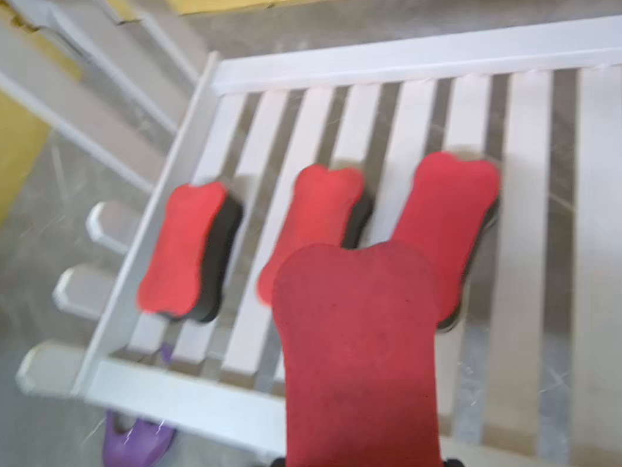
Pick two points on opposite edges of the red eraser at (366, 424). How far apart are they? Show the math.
Physical size: about 3.2 cm
Endpoints: (286, 427), (437, 423)
Size in the image = sqrt((437 - 286)^2 + (427 - 423)^2) = 151 px
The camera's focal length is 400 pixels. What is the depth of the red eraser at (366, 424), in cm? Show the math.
Depth = focal length * physical size / size in the image = 400 * 3.2 / 151 = 8.5 cm
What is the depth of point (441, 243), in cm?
16.6
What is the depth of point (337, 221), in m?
0.186
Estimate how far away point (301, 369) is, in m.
0.087
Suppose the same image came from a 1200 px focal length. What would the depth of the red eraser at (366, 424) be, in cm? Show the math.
Depth = focal length * physical size / size in the image = 1200 * 3.2 / 151 = 25.4 cm
